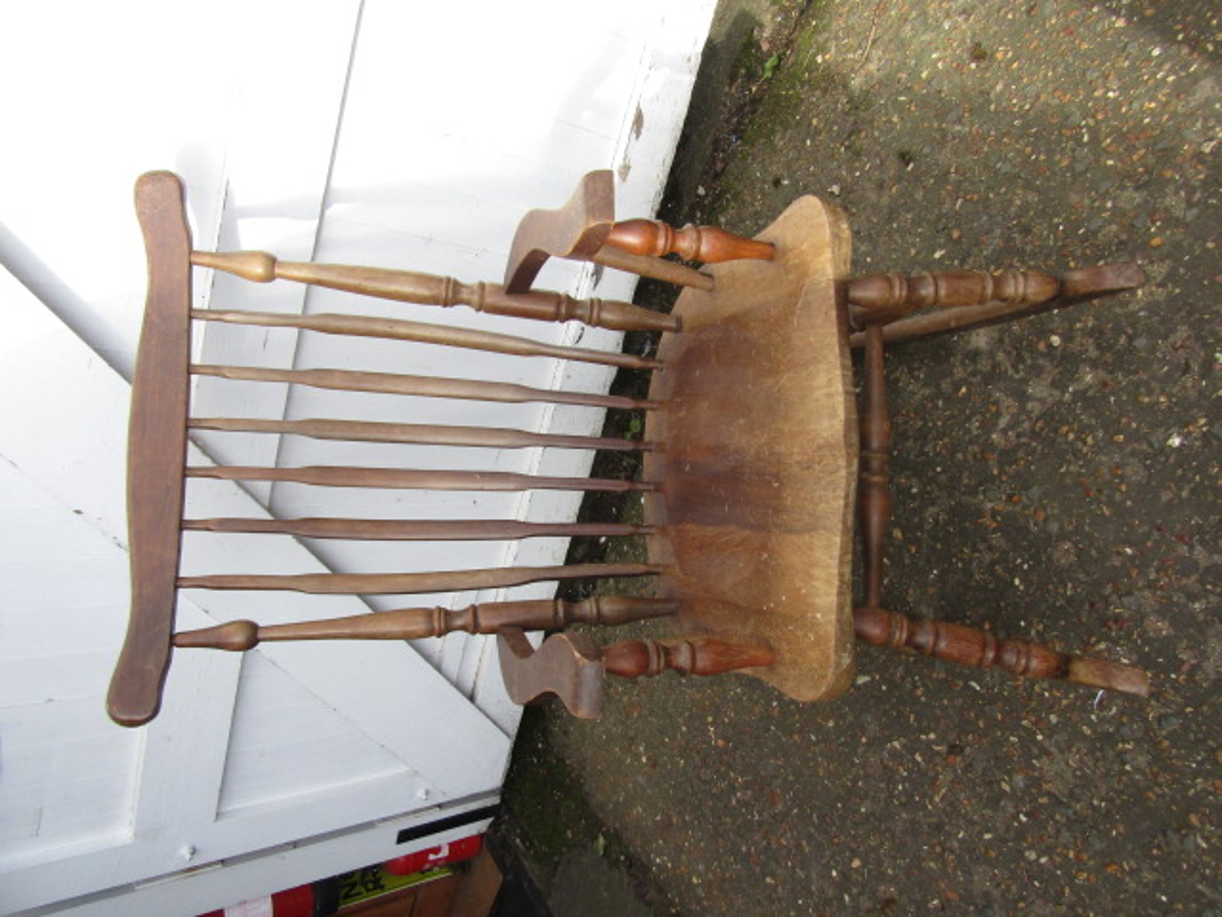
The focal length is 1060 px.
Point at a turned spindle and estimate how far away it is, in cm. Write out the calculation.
Pixel: (434, 623)
Endpoints: (174, 639), (674, 604)
Apparent size = √((674 - 174)² + (639 - 604)²) = 501 px
Actual size ≈ 49.6 cm
Distance from the camera = focal length · actual size / apparent size = 1060 · 49.6 / 501 = 104.9 cm
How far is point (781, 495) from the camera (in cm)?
106.4
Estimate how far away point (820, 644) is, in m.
1.004
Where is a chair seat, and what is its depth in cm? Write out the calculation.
Pixel: (762, 457)
Endpoints: (762, 675), (797, 201)
Apparent size = √((797 - 762)² + (675 - 201)²) = 475 px
Actual size ≈ 48.2 cm
Distance from the camera = focal length · actual size / apparent size = 1060 · 48.2 / 475 = 107.6 cm
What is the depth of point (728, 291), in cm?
115.7
